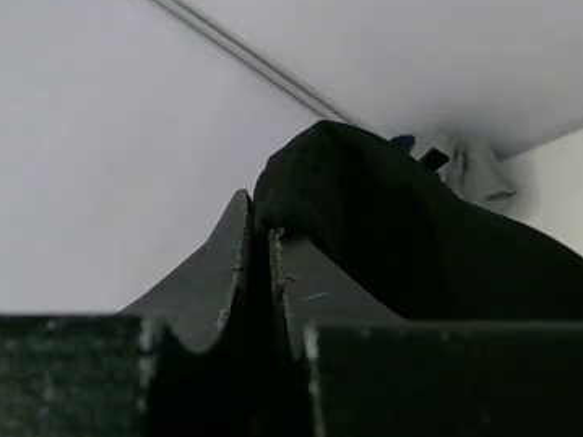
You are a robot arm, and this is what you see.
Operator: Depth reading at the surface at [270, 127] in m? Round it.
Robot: 1.17m.
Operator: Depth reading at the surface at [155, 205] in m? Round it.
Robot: 1.03m.
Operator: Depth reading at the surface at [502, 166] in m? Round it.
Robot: 1.15m.
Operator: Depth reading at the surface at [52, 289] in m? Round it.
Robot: 0.93m.
